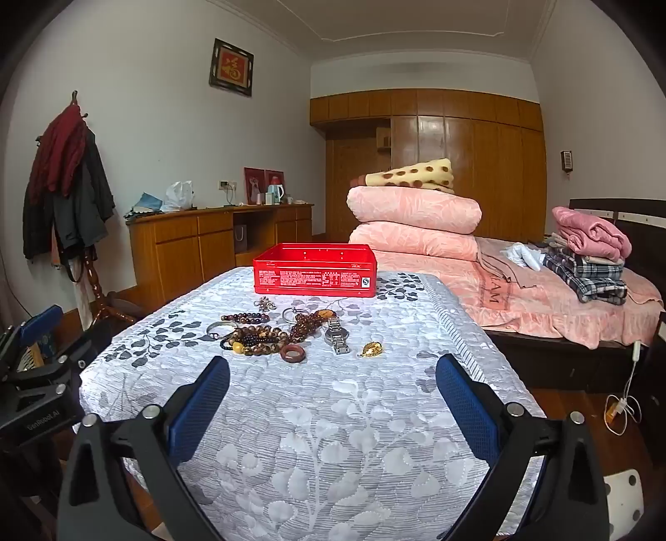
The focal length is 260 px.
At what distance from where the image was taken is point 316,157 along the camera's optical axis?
4.03 m

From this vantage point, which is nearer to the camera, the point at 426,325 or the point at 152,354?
the point at 152,354

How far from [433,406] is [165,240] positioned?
1802 mm

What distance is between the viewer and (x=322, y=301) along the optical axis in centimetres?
47.5

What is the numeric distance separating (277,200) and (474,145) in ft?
9.02

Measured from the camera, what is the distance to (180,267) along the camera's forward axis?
1.60 meters

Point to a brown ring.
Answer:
[292, 354]

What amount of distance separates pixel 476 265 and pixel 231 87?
9.676 ft

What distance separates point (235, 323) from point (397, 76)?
4.24m

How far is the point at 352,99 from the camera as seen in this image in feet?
10.71

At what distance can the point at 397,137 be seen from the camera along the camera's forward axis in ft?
10.47

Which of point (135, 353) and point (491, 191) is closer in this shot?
point (135, 353)

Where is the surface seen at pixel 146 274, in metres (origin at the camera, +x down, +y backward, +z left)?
(-0.072, -1.525, 1.378)

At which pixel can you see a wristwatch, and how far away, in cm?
[336, 335], 34.2 cm

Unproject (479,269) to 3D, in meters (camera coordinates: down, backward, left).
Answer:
(-0.061, -0.958, -0.621)

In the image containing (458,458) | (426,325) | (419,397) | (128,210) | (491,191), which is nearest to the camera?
(458,458)

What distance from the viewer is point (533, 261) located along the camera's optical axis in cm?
94.2

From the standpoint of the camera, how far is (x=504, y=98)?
7.519ft

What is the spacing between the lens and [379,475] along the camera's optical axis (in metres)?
0.14
